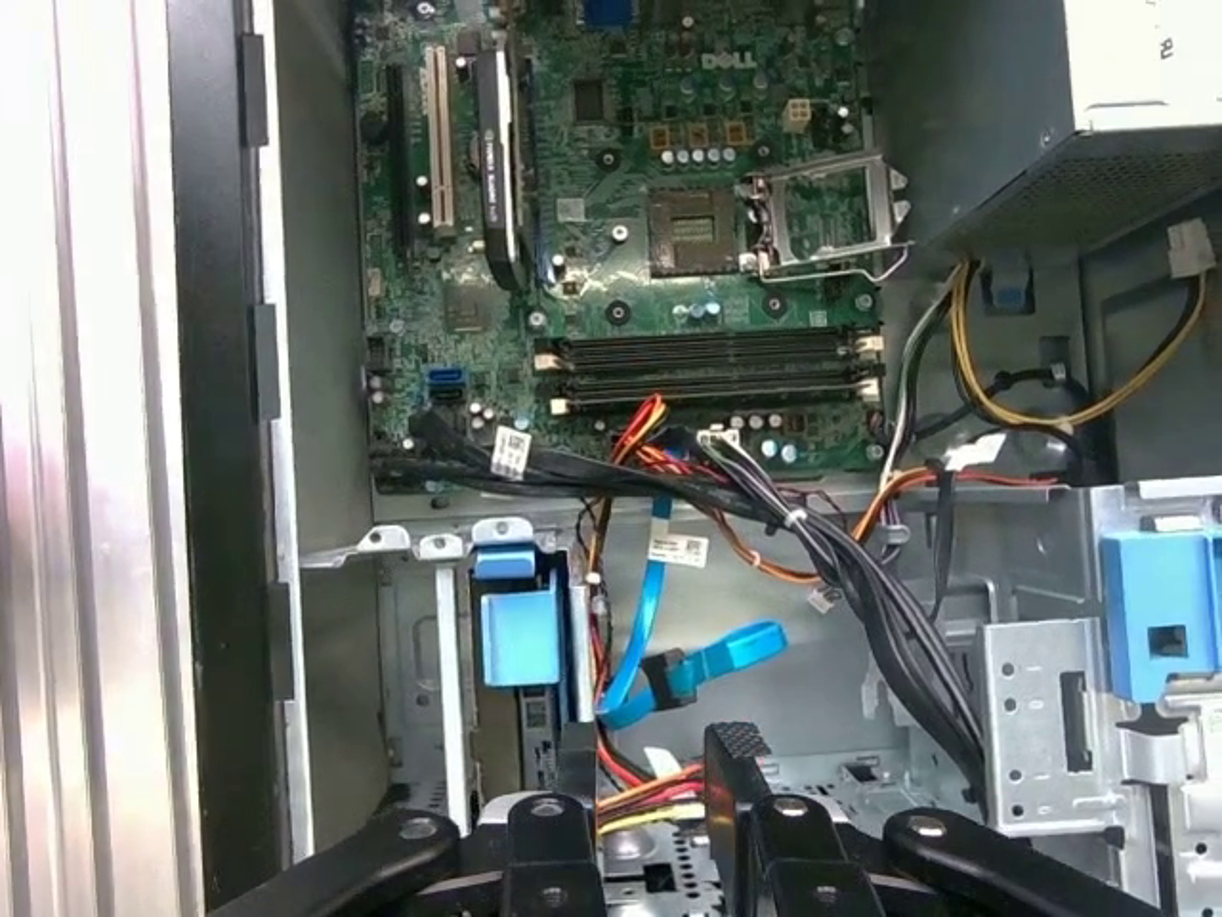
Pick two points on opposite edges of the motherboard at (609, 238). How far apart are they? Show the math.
Physical size: about 24.2 cm
Opposite edges: (363, 238), (888, 238)
Size in pixels = 888 - 363 = 525 px
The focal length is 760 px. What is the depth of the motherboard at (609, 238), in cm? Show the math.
Distance = focal length * physical size / size in pixels = 760 * 24.2 / 525 = 35.0 cm
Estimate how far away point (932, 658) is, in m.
0.263
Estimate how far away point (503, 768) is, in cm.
22.0
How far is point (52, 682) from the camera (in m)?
0.367
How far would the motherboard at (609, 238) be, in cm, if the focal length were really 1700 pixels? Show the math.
Distance = focal length * physical size / size in pixels = 1700 * 24.2 / 525 = 78.4 cm
